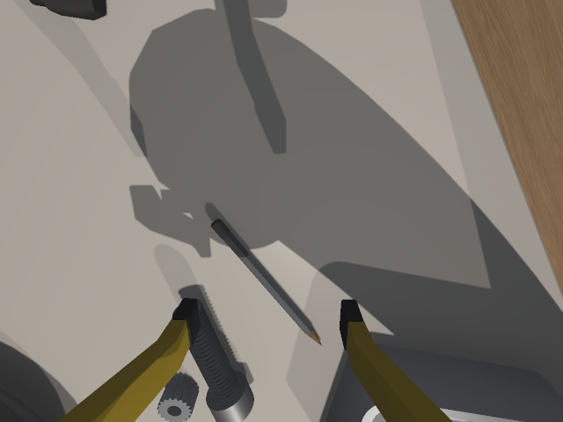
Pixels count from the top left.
Out of the bolt at column 220, row 375 and the point at column 40, row 44, the one further from the camera is the bolt at column 220, row 375.
The distance from the camera to the pencil at column 263, row 278 comes out to 18.5 centimeters.
The scene depth at the point at column 244, row 332 is 20.8 centimeters.
